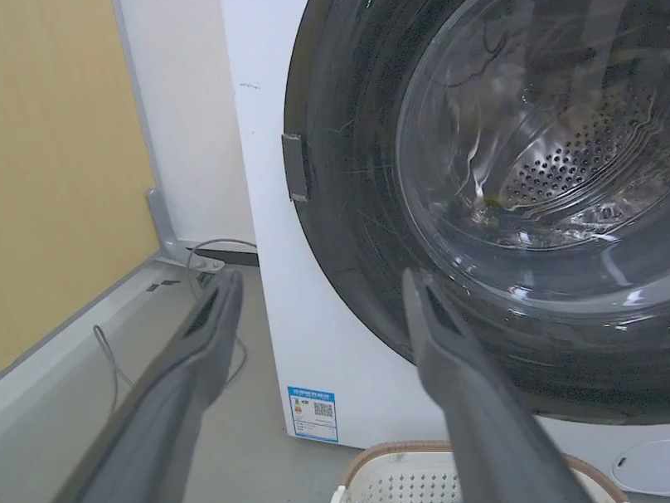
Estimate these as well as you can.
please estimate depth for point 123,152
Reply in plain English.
The range from the camera to point 123,152 is 37.9in.
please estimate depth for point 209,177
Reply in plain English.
The range from the camera to point 209,177 is 42.2in.
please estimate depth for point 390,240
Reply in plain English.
The range from the camera to point 390,240 is 15.8in.
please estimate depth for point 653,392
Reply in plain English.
The range from the camera to point 653,392 is 13.8in.
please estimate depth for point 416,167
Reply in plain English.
The range from the camera to point 416,167 is 15.7in.
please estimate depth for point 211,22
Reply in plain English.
The range from the camera to point 211,22 is 34.4in.
